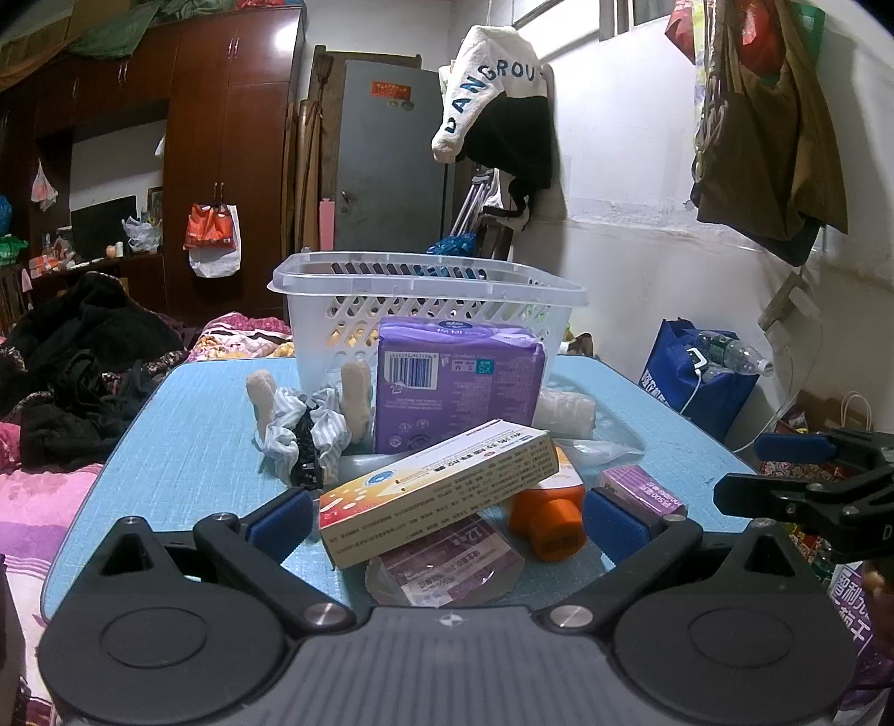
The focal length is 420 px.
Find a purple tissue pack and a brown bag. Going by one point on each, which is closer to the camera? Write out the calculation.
Purple tissue pack: at (448, 376), depth ≈ 28.9 cm
Brown bag: at (759, 137), depth ≈ 42.7 cm
Compare the depths: 28.9 < 42.7
Answer: purple tissue pack
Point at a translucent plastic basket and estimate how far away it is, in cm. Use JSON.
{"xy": [339, 293], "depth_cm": 30.6}
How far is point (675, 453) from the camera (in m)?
0.367
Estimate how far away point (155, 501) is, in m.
0.235
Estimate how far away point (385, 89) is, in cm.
222.0
